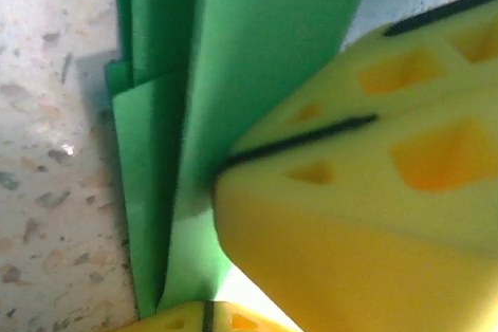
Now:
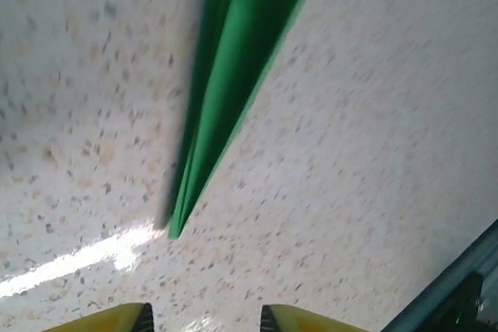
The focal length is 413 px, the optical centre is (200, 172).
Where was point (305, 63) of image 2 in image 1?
hidden
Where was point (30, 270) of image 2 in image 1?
out of view
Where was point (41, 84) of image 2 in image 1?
out of view
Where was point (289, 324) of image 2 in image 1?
on the gripper
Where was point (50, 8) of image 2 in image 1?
out of view
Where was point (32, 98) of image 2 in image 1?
out of view
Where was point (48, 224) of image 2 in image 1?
out of view
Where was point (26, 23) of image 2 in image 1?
out of view
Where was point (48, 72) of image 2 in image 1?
out of view
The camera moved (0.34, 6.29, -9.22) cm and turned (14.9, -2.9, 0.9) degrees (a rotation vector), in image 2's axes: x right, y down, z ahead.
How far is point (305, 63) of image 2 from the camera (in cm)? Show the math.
In image 1: hidden, so can't triangulate
Estimated depth ~ 20.5 cm
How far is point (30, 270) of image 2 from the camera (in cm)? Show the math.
In image 1: out of view, so can't triangulate
Estimated depth ~ 13.7 cm
